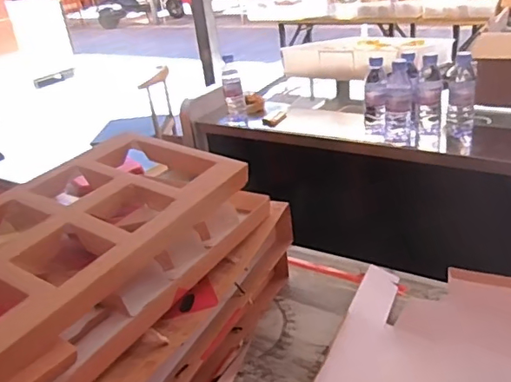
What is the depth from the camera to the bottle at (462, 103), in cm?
115.8
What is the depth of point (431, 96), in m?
1.17
